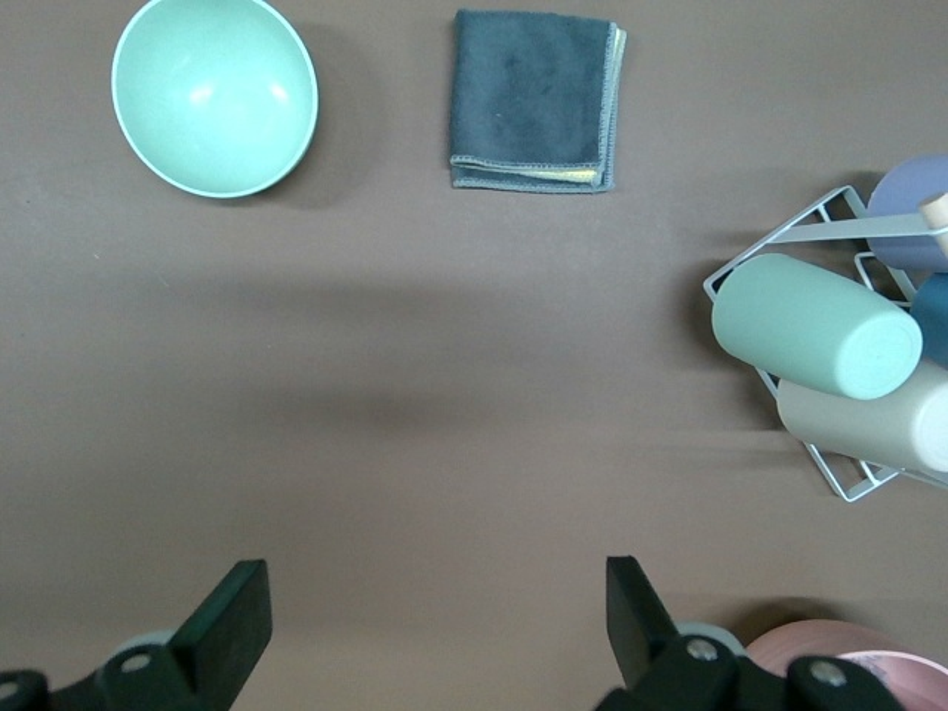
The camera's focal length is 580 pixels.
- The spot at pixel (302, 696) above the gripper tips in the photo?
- no
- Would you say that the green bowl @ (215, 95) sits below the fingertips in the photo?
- no
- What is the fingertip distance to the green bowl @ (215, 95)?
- 0.402 metres
